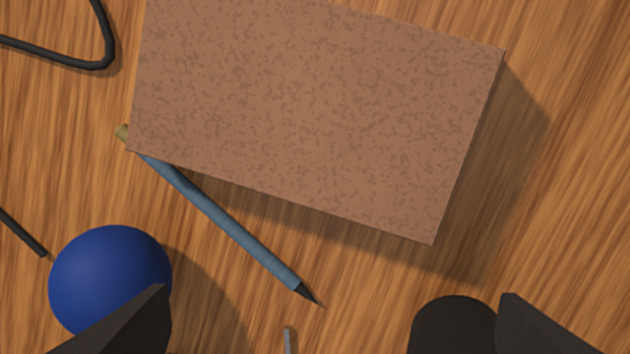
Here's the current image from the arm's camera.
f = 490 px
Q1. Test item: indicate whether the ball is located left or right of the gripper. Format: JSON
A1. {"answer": "left"}

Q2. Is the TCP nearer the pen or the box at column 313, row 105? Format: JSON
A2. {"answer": "box"}

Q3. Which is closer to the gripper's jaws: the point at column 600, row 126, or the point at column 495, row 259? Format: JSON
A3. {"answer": "point at column 495, row 259"}

